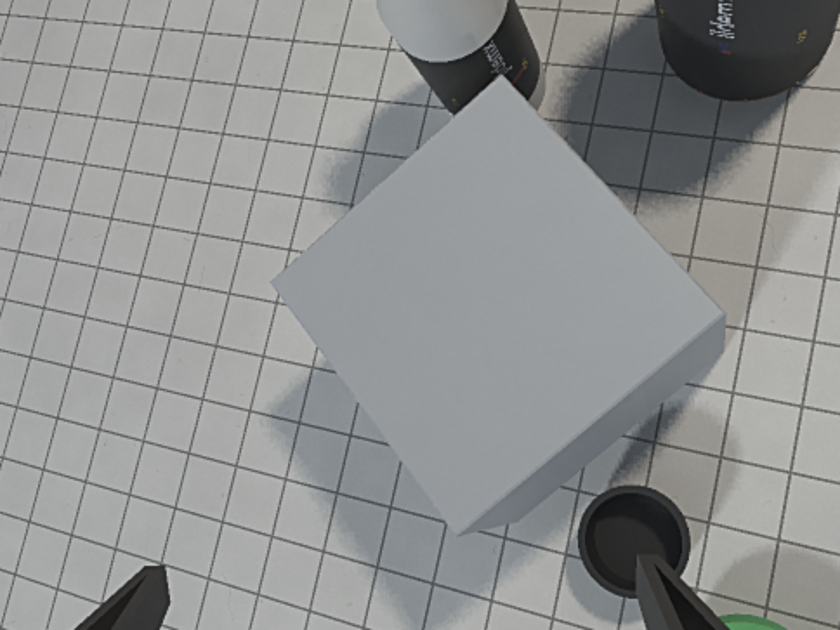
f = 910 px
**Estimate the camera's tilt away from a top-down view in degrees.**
Approximately 20°.

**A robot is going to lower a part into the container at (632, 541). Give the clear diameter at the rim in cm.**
Approximately 3.3 cm.

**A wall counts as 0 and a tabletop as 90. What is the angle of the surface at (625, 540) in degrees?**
Approximately 90°.

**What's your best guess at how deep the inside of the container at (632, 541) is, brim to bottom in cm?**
Approximately 2.0 cm.

